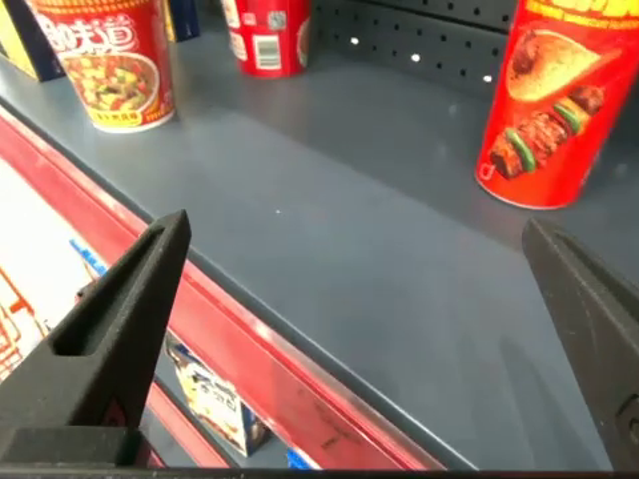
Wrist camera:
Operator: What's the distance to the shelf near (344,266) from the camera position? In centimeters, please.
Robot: 21.7
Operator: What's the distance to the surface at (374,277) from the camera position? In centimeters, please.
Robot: 21.2
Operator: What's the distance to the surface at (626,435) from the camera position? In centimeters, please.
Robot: 8.1
